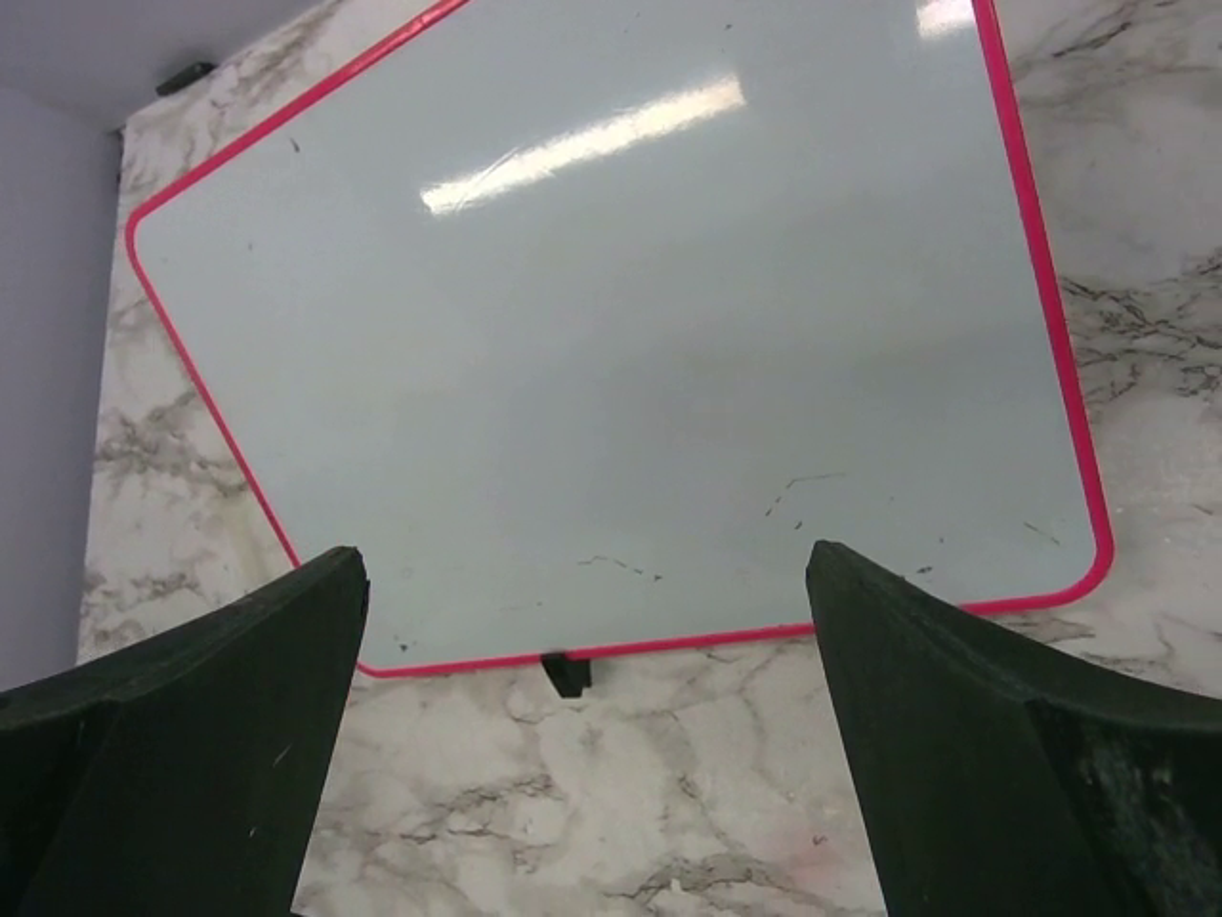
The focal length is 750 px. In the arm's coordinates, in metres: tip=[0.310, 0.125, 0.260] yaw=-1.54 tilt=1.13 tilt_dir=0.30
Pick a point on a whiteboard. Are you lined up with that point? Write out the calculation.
Whiteboard: at (587, 306)
Spot straight below the gripper: (860, 585)
Gap right in the picture ~ -0.079 m
Gap up in the picture ~ 0.117 m
Picture right, in the arm's axes = (cos(yaw), sin(yaw)) = (cos(-1.54), sin(-1.54)) = (0.031, -1.000)
Picture up, in the arm's axes = (-sin(yaw), cos(yaw)) = (1.000, 0.031)
Move = gap right * picture right + gap up * picture up = -0.079 * (0.031, -1.000) + 0.117 * (1.000, 0.031) = (0.115, 0.083) m
Goal = tip + move = (0.310, 0.125) + (0.115, 0.083) = (0.425, 0.208) m
Distance to move = sqrt(0.115**2 + 0.083**2) = 0.142 m
Lined up (within 0.02 m)? 0.142 >= 0.02, so no
